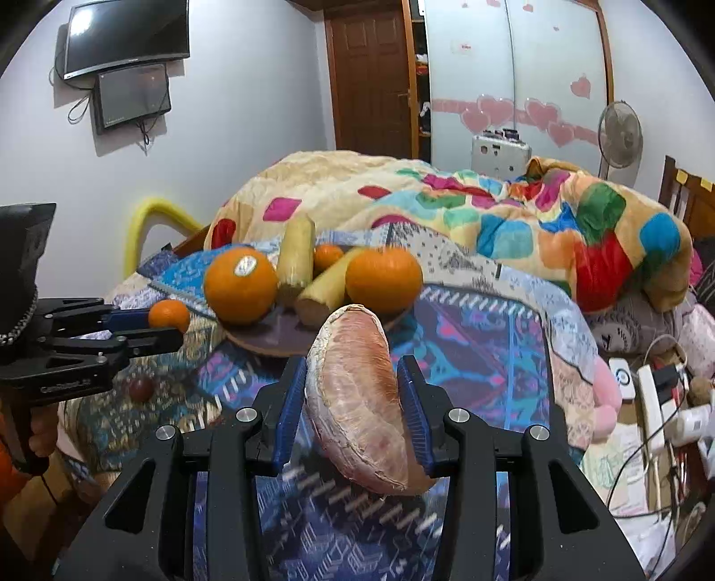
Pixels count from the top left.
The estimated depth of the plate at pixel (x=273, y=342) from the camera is 219mm.
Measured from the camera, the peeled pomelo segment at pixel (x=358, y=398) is 104mm away.
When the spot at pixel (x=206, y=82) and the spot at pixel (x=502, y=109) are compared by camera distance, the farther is the spot at pixel (x=502, y=109).
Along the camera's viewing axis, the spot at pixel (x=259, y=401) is 85mm out.
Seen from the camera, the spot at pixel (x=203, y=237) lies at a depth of 760mm.
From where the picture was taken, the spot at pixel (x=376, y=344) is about 128mm away.
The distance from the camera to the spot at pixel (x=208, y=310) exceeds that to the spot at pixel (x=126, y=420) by 127mm.
